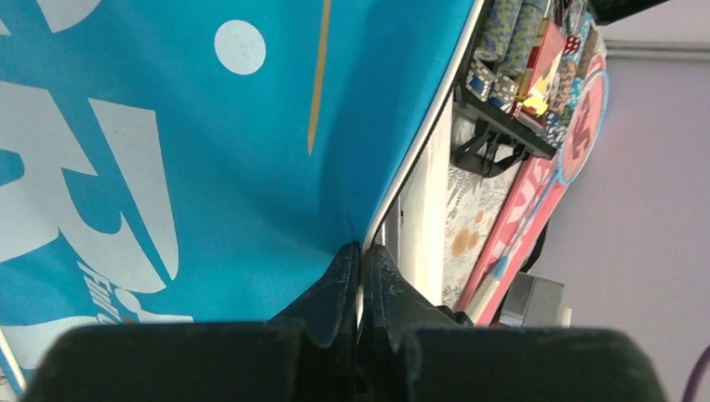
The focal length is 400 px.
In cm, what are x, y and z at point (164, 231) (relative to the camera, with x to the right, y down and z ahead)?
(-10.7, 1.7, 22.8)

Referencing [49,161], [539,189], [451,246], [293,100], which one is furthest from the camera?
[539,189]

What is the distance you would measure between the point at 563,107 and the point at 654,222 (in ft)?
1.330

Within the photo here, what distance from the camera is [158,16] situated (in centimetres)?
18.3

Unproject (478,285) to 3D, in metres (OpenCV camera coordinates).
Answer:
(0.201, 0.137, 0.641)

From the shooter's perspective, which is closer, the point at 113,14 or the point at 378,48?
the point at 378,48

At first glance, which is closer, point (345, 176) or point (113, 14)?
point (345, 176)

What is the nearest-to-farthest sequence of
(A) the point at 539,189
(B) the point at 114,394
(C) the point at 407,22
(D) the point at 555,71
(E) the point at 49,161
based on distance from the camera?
1. (B) the point at 114,394
2. (C) the point at 407,22
3. (E) the point at 49,161
4. (D) the point at 555,71
5. (A) the point at 539,189

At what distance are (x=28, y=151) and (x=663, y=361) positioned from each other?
94.7 centimetres

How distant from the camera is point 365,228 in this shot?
0.142 meters

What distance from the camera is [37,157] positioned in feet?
0.681

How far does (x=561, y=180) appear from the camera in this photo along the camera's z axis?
75.7 centimetres

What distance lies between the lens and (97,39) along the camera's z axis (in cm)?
18.9

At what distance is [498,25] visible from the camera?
0.374 meters

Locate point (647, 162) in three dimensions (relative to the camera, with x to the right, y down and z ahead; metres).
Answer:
(0.590, -0.078, 0.775)

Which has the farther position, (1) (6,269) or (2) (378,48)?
(1) (6,269)

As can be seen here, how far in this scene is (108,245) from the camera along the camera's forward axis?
233 mm

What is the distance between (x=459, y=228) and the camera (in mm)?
565

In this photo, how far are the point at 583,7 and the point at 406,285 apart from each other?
55.5cm

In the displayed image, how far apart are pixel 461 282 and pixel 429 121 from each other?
1.737 ft

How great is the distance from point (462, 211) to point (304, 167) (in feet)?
1.387

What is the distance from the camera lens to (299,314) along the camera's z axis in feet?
0.266

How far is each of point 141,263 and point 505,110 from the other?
1.211 feet
